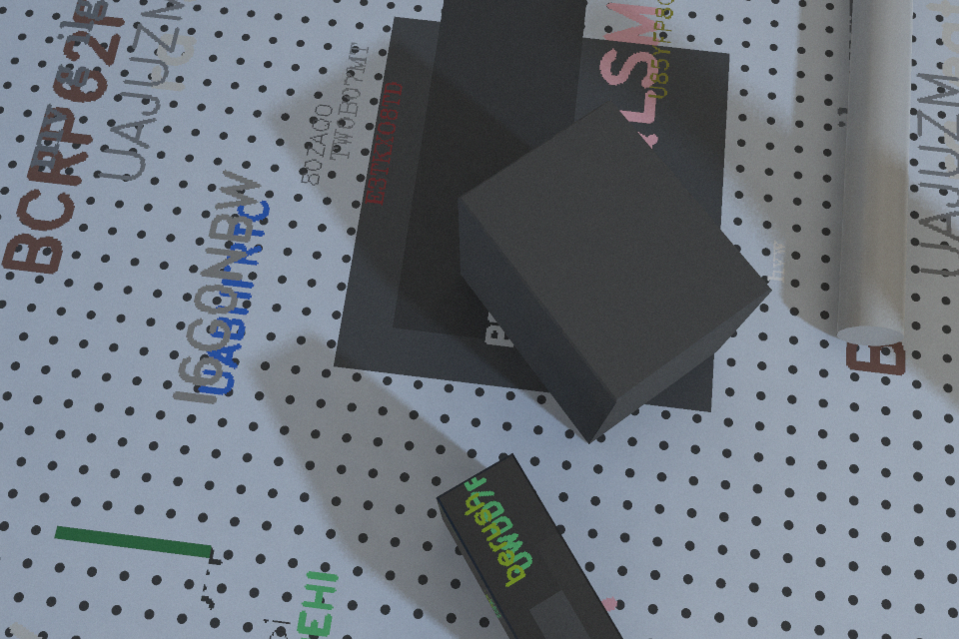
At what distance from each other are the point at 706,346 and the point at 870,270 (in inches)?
3.38

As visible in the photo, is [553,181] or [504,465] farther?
[553,181]

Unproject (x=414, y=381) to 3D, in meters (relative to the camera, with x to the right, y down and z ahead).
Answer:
(-0.027, 0.025, 0.391)

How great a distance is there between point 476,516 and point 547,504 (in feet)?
0.256

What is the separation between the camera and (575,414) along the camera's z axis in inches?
14.65

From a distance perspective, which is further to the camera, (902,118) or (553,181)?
(902,118)

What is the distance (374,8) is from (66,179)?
15.6cm

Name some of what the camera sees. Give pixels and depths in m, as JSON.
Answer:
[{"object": "box", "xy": [602, 269], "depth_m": 0.323}]

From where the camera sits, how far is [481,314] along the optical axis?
0.400m

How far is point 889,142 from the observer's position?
1.302 ft

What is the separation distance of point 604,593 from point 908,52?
262 mm

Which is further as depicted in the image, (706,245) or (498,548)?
(706,245)

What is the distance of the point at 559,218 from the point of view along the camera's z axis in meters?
0.329

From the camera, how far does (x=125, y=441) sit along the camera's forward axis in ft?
1.258

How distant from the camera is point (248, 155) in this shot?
42.1 centimetres

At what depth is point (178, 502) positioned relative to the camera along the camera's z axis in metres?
0.376

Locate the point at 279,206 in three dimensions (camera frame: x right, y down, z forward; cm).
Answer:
(-8.6, -4.9, 41.4)

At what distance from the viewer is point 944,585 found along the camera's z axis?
369 mm
